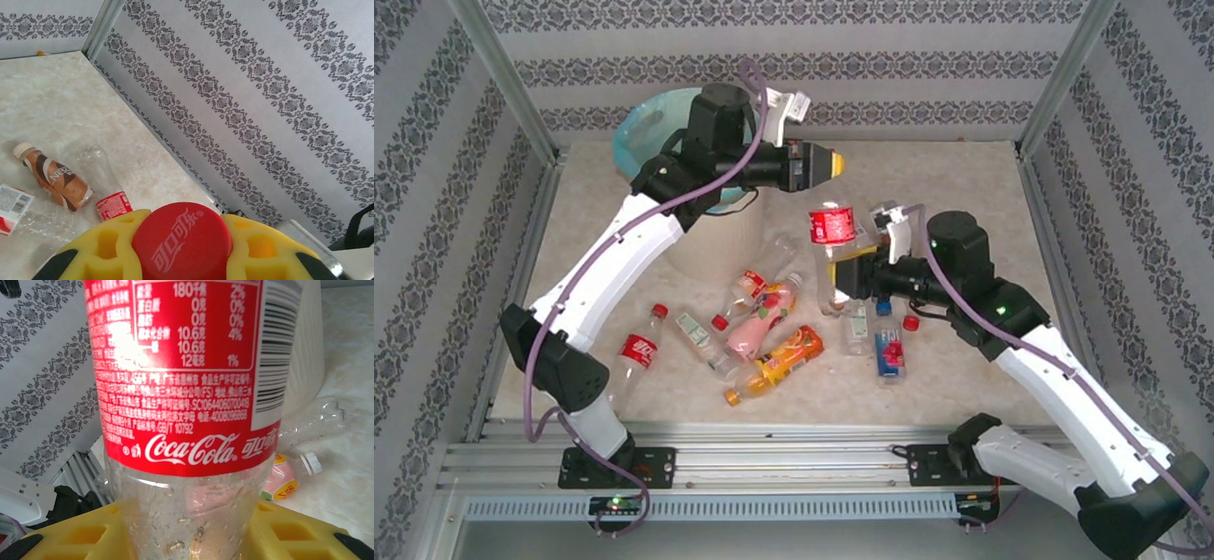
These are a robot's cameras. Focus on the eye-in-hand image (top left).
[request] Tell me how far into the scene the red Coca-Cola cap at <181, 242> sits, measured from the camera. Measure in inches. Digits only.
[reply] 2.6
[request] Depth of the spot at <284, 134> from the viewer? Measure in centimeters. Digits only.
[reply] 60.5
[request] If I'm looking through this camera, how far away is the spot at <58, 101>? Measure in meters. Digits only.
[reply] 0.556
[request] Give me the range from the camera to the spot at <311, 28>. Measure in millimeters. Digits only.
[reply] 483
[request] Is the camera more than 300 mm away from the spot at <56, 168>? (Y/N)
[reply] Y
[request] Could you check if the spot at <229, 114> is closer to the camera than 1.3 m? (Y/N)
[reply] Y
